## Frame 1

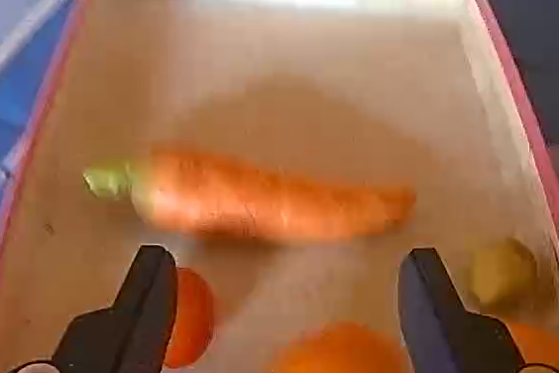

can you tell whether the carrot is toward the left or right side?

left

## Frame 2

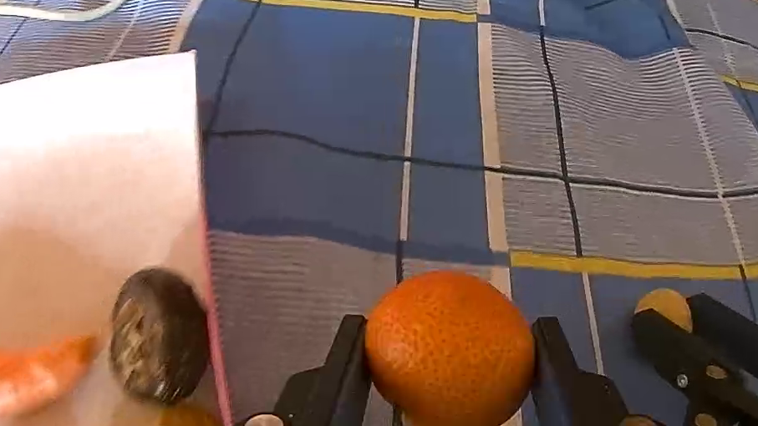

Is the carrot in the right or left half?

left

